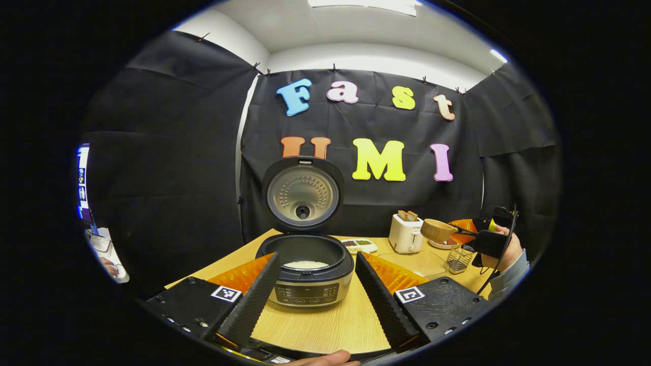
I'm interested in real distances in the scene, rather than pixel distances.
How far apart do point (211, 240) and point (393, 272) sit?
42.92 inches

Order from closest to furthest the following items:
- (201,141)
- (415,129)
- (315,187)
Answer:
(315,187) < (201,141) < (415,129)

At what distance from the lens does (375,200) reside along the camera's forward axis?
90.3 centimetres

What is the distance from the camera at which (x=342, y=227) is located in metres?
0.93

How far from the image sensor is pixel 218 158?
2.829 ft

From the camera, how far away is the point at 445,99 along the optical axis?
0.81 m

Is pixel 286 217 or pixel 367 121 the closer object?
pixel 286 217

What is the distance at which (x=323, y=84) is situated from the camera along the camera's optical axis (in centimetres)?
97.1

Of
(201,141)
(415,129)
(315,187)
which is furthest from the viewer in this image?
(415,129)

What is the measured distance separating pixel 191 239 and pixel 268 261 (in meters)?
0.96

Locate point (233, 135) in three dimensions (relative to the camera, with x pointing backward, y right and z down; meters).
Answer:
(-0.939, -0.620, -0.377)

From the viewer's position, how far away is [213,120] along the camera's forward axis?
774mm

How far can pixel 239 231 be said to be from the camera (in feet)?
3.31

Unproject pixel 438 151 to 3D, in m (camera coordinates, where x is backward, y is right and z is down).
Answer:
(-0.828, 0.723, -0.237)

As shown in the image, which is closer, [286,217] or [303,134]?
[286,217]

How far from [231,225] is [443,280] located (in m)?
1.17

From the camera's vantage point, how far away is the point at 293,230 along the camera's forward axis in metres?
0.42

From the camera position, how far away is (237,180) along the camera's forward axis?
41.25 inches

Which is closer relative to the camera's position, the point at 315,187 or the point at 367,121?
the point at 315,187

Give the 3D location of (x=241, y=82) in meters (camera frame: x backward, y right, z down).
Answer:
(-0.889, -0.632, -0.890)

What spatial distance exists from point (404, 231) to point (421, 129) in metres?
0.74

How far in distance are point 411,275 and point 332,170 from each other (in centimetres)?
33.7

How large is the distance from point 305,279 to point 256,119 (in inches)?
45.82
